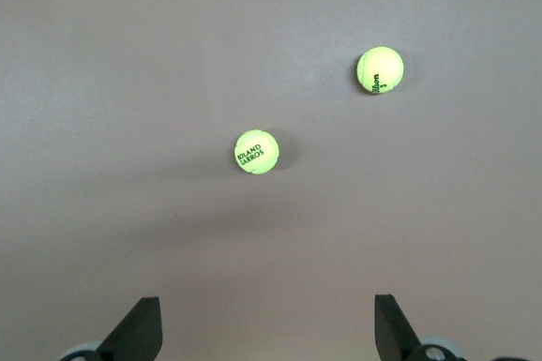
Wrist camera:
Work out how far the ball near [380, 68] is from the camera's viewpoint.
52 cm

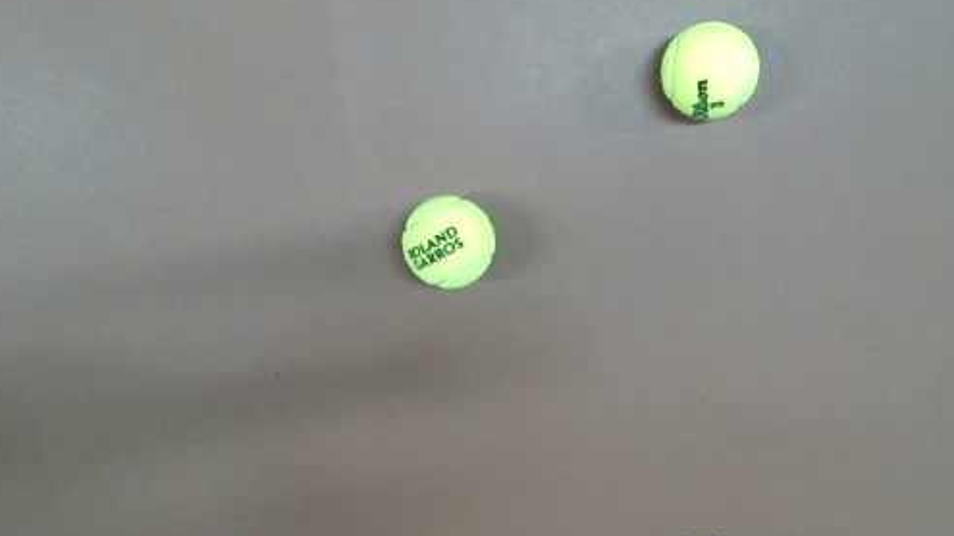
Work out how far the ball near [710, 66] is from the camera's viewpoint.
51 cm

